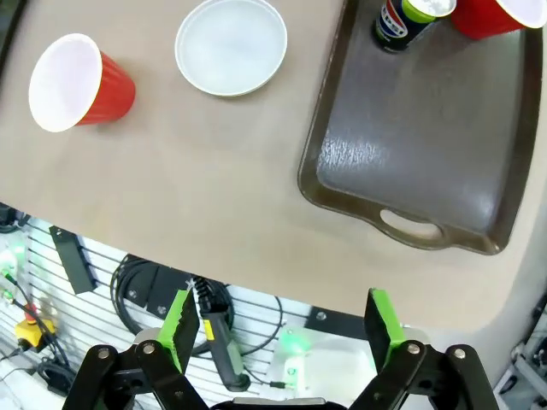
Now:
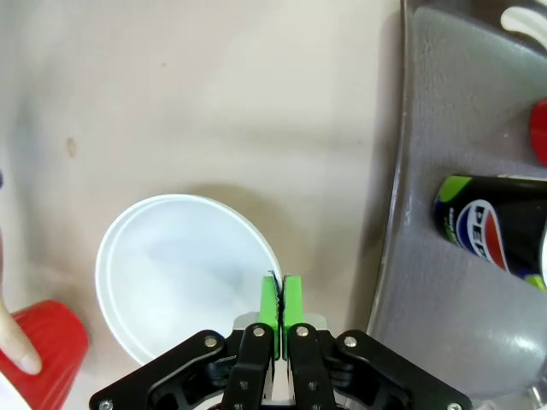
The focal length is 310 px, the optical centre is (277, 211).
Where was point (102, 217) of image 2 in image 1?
[169, 15]
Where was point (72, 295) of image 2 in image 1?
[126, 66]
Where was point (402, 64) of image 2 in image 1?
out of view
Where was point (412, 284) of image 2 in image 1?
[359, 73]
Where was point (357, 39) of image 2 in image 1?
out of view
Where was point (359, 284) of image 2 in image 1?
[323, 67]
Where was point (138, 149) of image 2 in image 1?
out of view
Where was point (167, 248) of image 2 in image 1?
[210, 22]
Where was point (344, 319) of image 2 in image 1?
[311, 89]
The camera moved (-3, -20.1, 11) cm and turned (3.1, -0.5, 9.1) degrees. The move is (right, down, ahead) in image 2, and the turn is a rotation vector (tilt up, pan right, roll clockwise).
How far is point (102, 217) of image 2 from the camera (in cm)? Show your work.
In image 1: (169, 15)
Lens distortion: too large to triangulate
Estimated depth ≈ 21.0 cm
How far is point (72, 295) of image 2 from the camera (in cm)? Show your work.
In image 1: (126, 66)
Lens distortion: too large to triangulate
Estimated depth ≈ 22.1 cm
